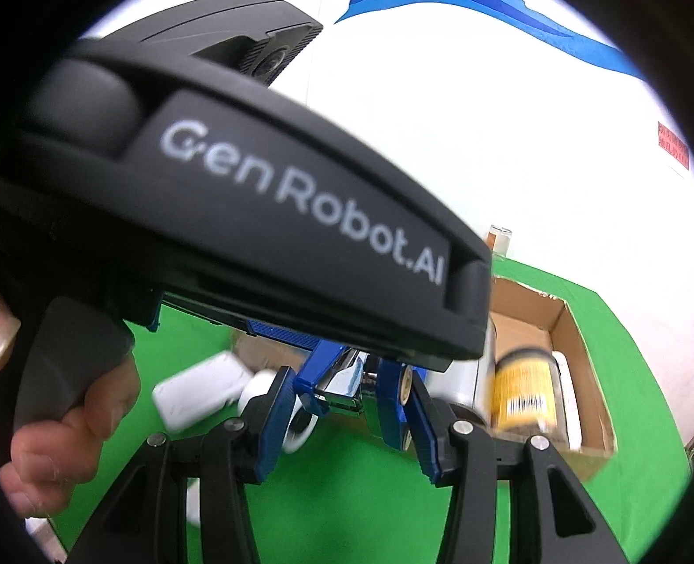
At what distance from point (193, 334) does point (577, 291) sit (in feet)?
3.49

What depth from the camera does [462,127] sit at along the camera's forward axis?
81.8 cm

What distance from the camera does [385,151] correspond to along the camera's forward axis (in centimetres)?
96.9

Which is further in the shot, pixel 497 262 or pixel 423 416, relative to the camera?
pixel 497 262

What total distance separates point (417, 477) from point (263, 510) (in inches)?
5.43

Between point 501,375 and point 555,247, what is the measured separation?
36.38 inches

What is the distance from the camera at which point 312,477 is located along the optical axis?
0.19m

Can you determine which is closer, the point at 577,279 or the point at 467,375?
the point at 467,375

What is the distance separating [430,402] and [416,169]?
101.2 cm

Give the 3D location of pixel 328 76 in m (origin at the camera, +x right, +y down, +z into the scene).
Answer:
(-0.077, -0.887, 0.918)

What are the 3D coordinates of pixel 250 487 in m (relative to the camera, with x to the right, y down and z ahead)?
(-0.082, 0.170, 0.169)

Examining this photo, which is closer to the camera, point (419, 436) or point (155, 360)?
point (419, 436)

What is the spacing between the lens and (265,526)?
13.9 cm

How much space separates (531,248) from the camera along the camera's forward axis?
0.87 m

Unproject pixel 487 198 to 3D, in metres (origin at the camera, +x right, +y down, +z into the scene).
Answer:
(0.521, -0.318, 0.882)

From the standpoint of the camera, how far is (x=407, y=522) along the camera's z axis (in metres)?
0.15

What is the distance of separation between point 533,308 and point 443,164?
2.233ft

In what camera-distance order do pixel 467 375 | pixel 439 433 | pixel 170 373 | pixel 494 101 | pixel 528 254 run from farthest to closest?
pixel 528 254 → pixel 494 101 → pixel 170 373 → pixel 467 375 → pixel 439 433

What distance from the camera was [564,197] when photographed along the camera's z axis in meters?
0.74

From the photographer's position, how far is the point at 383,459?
0.685 ft

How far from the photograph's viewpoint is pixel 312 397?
0.11 meters

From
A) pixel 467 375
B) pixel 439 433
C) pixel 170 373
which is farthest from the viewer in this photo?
pixel 170 373

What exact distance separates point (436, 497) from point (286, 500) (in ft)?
0.42
